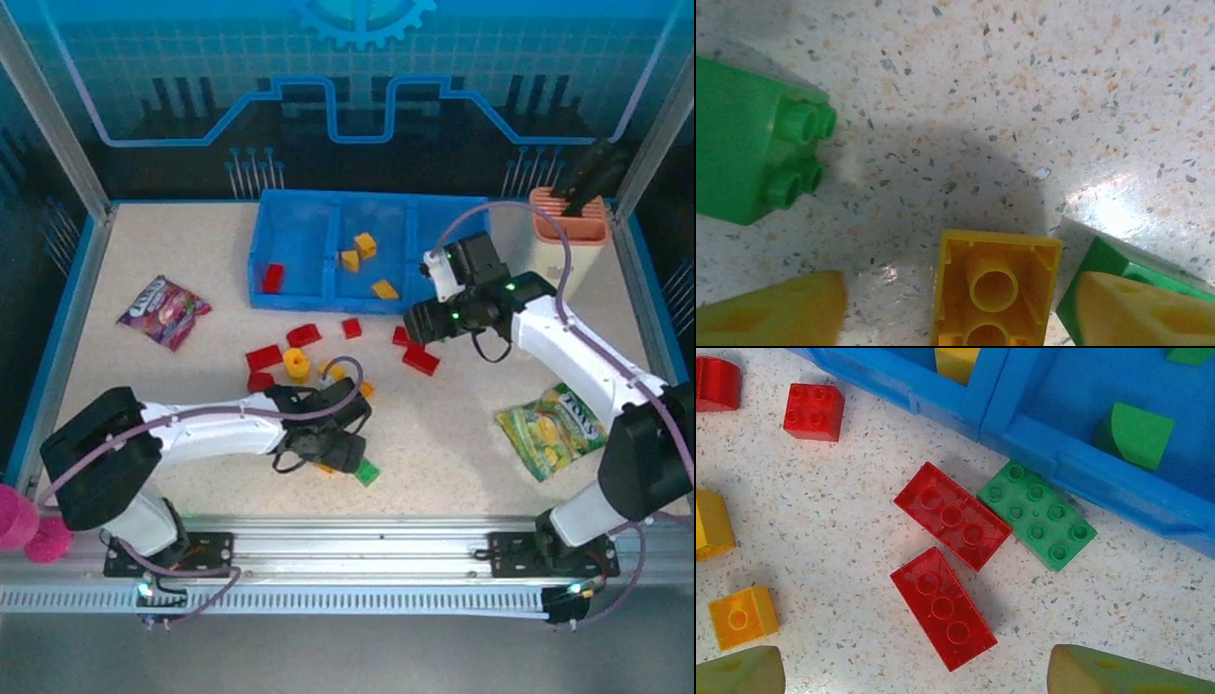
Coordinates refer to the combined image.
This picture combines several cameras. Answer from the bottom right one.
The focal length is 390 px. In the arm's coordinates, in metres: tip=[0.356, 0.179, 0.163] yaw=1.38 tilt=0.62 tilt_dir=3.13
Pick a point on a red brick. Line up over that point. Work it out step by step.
Red brick: pixel (943, 606)
Where the gripper would land: (943, 615)
Error right in the image ≈ -0.001 m
Error up in the image ≈ 0.005 m
Image right, in the arm's axes = (cos(yaw), sin(yaw)) = (cos(1.38), sin(1.38)) = (0.190, 0.982)
Image up, in the arm's axes = (-sin(yaw), cos(yaw)) = (-0.982, 0.190)
Move = error right × image right + error up × image up = -0.001 × (0.190, 0.982) + 0.005 × (-0.982, 0.190) = (-0.005, 0.000) m
Goal = tip + move = (0.356, 0.179) + (-0.005, 0.000) = (0.351, 0.179) m
Distance to move = √((-0.005)² + 0.000²) = 0.005 m
Already lined up (within 0.02 m)? 0.005 < 0.02, so yes
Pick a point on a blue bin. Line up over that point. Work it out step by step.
Blue bin: pixel (888, 372)
Where the gripper would land: (943, 615)
Error right in the image ≈ -0.025 m
Error up in the image ≈ 0.128 m
Image right, in the arm's axes = (cos(yaw), sin(yaw)) = (cos(1.38), sin(1.38)) = (0.190, 0.982)
Image up, in the arm's axes = (-sin(yaw), cos(yaw)) = (-0.982, 0.190)
Move = error right × image right + error up × image up = -0.025 × (0.190, 0.982) + 0.128 × (-0.982, 0.190) = (-0.130, 0.000) m
Goal = tip + move = (0.356, 0.179) + (-0.130, 0.000) = (0.226, 0.179) m
Distance to move = √((-0.130)² + 0.000²) = 0.130 m
Already lined up (within 0.02 m)? 0.130 ≥ 0.02, so no
